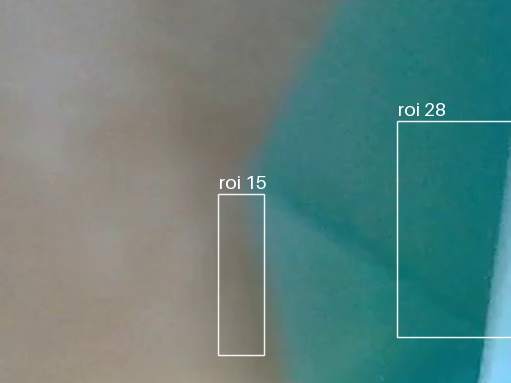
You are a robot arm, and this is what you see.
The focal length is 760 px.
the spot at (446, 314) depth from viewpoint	5.4 in.
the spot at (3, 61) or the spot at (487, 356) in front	The spot at (3, 61).
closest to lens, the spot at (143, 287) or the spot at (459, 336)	The spot at (143, 287).
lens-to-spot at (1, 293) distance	4.2 in.
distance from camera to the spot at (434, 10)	5.1 in.
